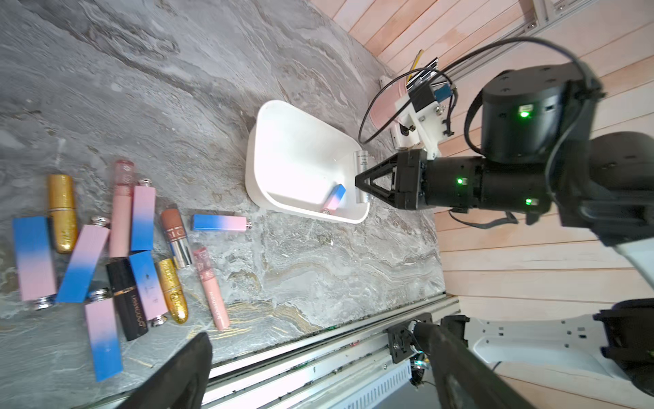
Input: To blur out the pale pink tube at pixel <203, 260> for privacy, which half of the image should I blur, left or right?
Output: Left
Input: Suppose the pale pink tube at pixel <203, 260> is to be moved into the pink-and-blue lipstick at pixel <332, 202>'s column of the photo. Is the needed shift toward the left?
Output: No
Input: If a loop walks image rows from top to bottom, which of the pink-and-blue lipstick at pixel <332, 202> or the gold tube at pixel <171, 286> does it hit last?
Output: The gold tube
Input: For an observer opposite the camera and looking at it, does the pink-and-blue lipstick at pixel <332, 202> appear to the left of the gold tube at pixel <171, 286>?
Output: Yes
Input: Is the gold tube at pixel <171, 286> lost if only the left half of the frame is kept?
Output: No
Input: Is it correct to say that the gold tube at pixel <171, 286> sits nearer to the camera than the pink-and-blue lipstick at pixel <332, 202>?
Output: Yes
